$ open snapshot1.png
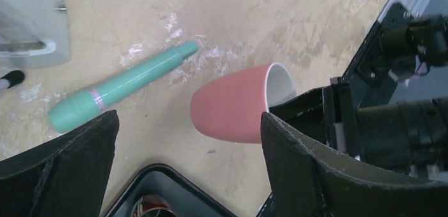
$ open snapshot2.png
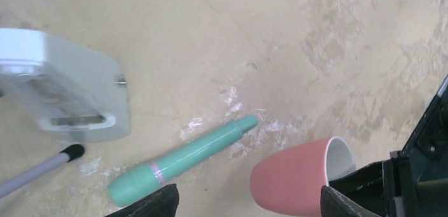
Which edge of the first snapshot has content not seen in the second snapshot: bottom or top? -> bottom
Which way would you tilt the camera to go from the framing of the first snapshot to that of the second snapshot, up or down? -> up
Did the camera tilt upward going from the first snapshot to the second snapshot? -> yes
